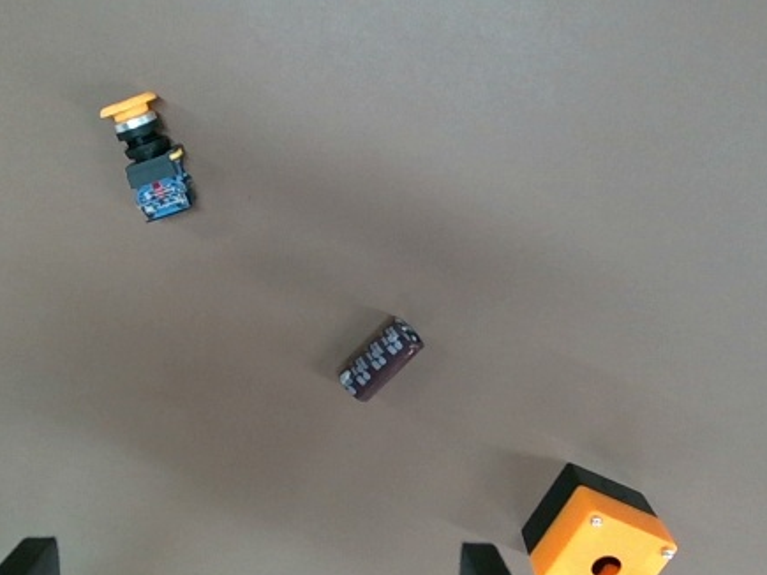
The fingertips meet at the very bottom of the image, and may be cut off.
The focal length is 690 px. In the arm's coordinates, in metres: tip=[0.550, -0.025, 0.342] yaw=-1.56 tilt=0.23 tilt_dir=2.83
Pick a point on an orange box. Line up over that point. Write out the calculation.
Orange box: at (598, 545)
Where the gripper would land: (325, 238)
Gap right in the picture: about 0.200 m
Gap up in the picture: about -0.210 m
Picture right, in the arm's axes = (cos(yaw), sin(yaw)) = (cos(-1.56), sin(-1.56)) = (0.011, -1.000)
Picture up, in the arm's axes = (-sin(yaw), cos(yaw)) = (1.000, 0.011)
Move = gap right * picture right + gap up * picture up = 0.200 * (0.011, -1.000) + (-0.210) * (1.000, 0.011) = (-0.208, -0.202) m
Goal = tip + move = (0.550, -0.025) + (-0.208, -0.202) = (0.342, -0.227) m
Distance to move = sqrt((-0.208)^2 + (-0.202)^2) = 0.290 m
Lined up to begin with (within 0.02 m)? 0.290 >= 0.02, so no
